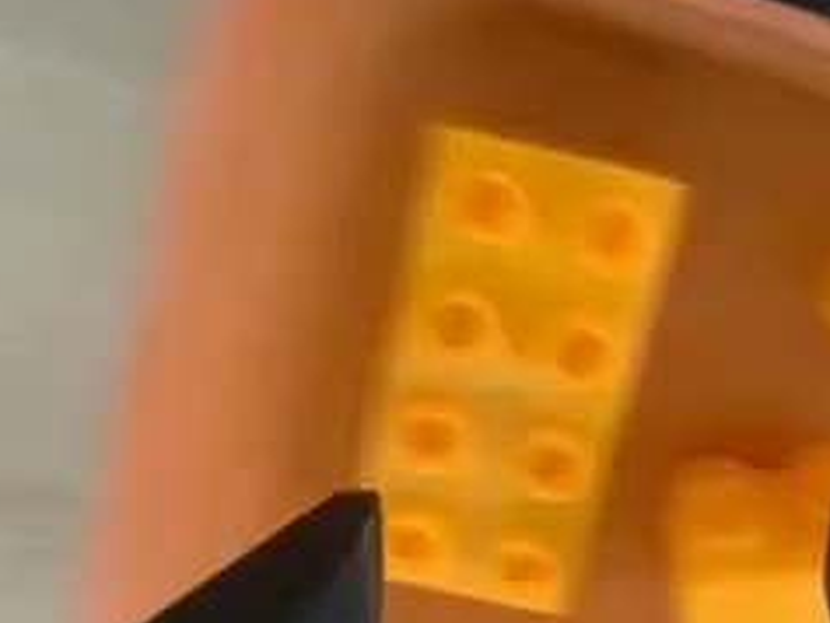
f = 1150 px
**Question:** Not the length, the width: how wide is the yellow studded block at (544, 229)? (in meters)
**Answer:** About 0.031 m.

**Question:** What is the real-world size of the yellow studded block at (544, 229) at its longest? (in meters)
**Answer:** 0.060 m.

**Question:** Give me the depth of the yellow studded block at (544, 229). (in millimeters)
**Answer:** Roughly 140 mm.

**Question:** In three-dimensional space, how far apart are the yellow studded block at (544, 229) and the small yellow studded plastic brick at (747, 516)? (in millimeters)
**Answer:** ~51 mm

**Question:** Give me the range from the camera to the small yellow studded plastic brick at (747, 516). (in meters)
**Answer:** Roughly 0.159 m from the viewpoint.

